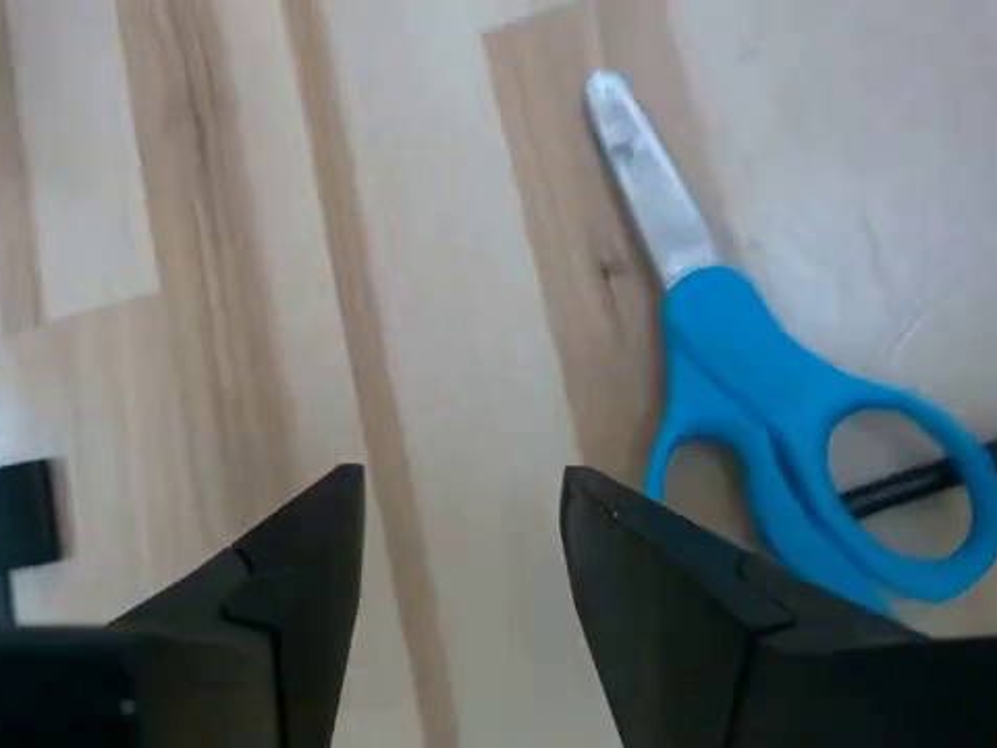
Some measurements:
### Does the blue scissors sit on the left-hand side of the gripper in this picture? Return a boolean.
false

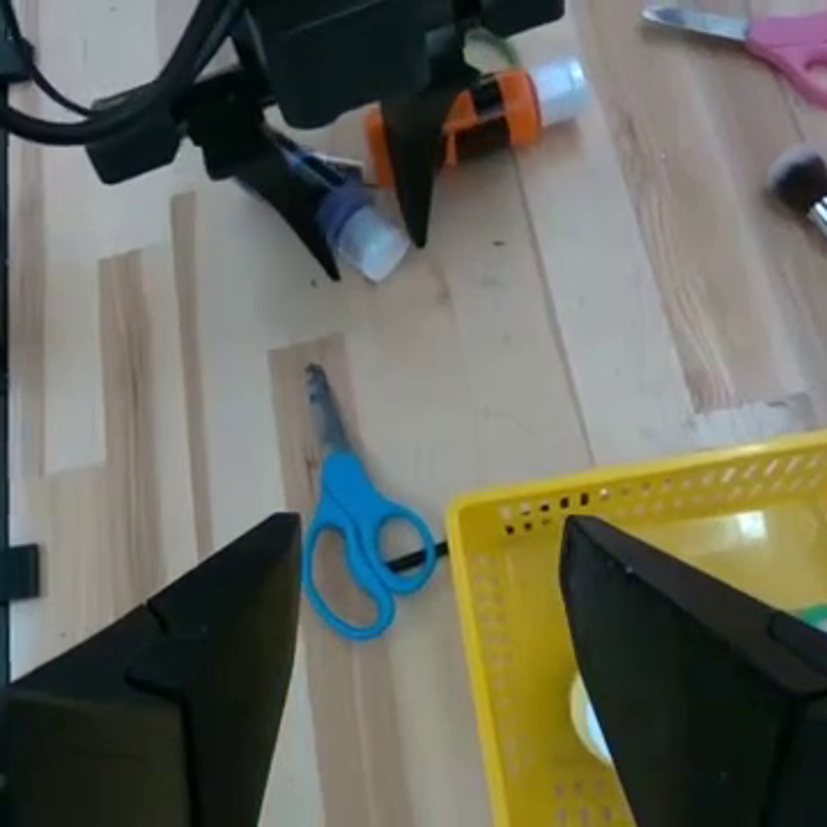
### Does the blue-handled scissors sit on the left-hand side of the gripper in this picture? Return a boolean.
true

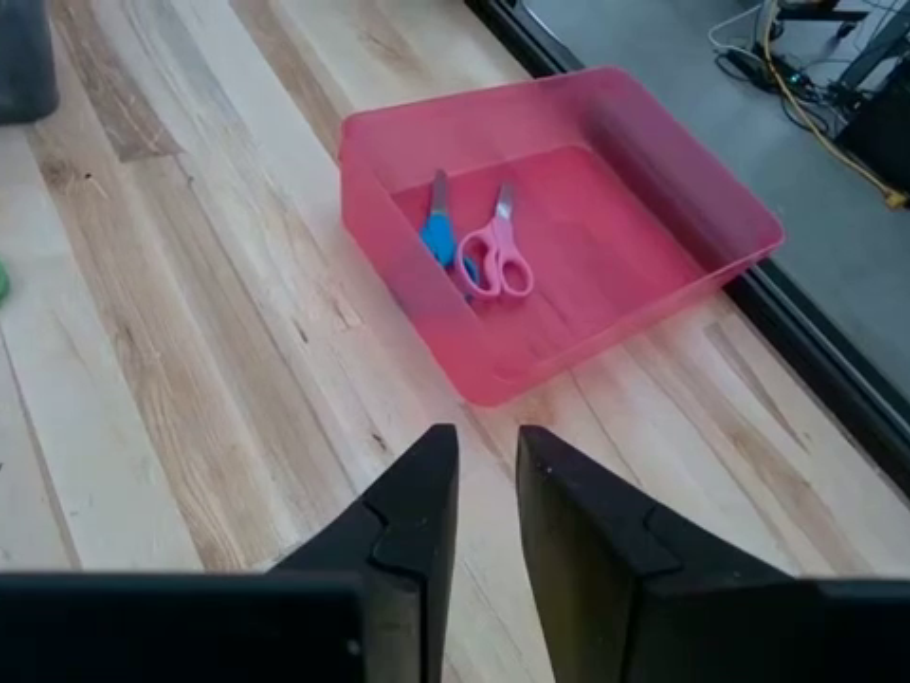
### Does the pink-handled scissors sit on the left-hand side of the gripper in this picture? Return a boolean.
false

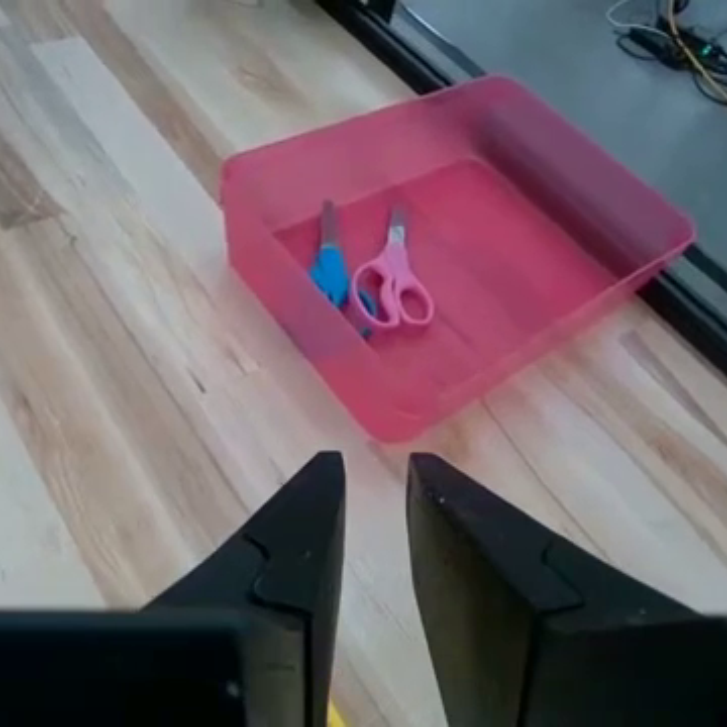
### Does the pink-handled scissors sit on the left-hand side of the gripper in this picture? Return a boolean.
false

